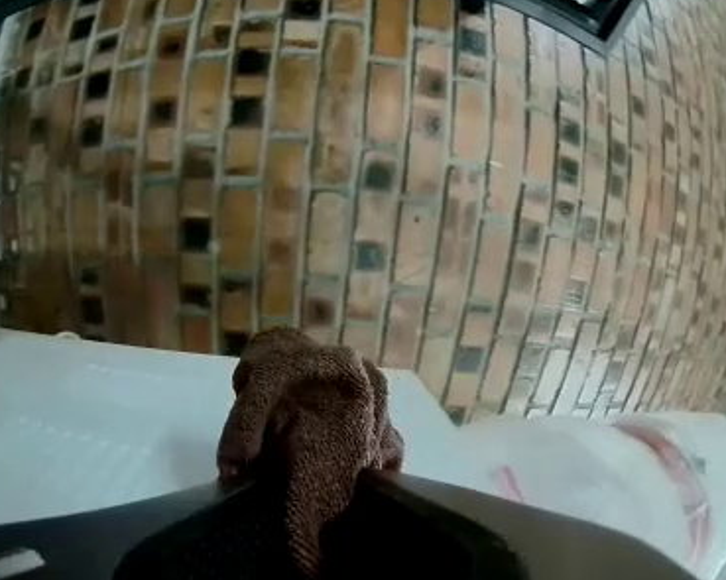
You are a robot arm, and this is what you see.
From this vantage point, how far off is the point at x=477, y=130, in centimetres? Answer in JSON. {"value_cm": 39.5}
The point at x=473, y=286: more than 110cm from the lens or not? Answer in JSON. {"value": false}
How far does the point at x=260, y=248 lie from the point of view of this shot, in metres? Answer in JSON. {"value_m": 0.382}
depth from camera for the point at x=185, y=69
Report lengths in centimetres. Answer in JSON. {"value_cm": 32.0}
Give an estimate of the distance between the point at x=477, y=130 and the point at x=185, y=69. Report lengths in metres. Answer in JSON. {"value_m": 0.410}
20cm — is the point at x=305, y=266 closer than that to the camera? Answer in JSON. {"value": false}
